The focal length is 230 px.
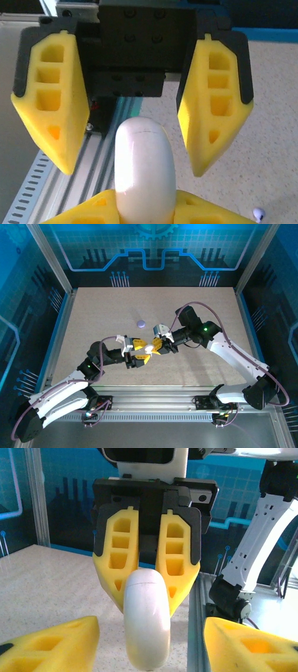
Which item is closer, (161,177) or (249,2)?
(161,177)

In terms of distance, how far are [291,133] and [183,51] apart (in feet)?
1.247

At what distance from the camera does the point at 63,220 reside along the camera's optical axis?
0.068 m

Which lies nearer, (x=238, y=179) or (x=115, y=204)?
(x=115, y=204)

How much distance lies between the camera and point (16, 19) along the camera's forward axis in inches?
29.54

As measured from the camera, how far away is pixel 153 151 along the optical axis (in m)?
0.074

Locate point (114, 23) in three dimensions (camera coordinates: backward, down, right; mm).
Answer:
(-128, -48, -19)

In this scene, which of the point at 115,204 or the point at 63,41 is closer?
the point at 115,204

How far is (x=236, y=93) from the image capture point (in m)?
0.107

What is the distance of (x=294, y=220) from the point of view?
33.3 cm

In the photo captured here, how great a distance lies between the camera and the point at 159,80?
157 millimetres

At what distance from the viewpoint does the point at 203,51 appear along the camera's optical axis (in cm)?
11.3

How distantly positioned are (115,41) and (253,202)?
13.10 inches

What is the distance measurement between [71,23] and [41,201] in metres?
0.344

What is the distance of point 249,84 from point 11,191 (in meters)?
0.419

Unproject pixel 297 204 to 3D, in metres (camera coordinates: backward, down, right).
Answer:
(-0.346, 0.138, 0.224)

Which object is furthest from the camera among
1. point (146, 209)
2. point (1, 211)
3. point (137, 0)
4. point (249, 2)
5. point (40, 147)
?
point (249, 2)

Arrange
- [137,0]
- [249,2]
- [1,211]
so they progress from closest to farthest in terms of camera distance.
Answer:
[137,0] < [1,211] < [249,2]

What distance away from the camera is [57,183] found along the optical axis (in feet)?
1.267

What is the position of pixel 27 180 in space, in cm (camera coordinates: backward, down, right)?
(-39.2, 11.9, -21.0)

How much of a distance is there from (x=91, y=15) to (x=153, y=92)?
65 millimetres

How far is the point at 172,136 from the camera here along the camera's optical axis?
43.7 cm
